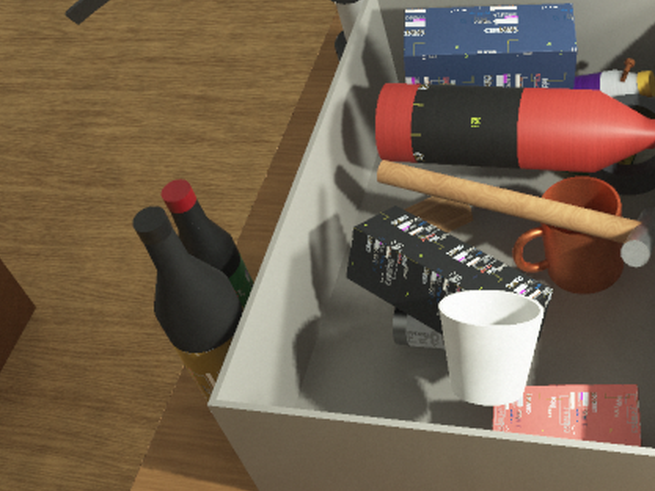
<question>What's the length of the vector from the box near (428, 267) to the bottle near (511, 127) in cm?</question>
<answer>19.1</answer>
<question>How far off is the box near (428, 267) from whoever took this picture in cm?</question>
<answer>101.6</answer>
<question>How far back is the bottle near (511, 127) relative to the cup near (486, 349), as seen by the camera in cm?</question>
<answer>20.3</answer>
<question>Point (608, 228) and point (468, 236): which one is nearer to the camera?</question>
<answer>point (608, 228)</answer>
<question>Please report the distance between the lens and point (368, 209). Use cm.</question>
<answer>128.6</answer>
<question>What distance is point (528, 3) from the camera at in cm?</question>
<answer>124.8</answer>
